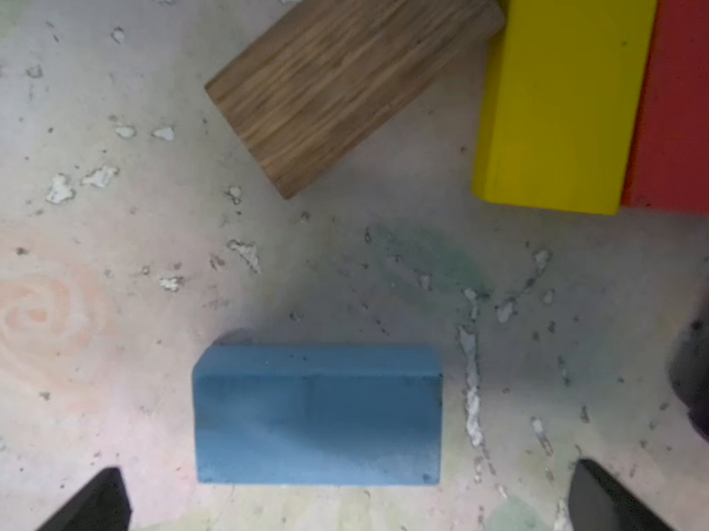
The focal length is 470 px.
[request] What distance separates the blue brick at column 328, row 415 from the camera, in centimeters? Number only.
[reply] 11.3
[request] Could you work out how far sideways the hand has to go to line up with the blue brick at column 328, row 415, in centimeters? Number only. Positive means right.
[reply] -0.3
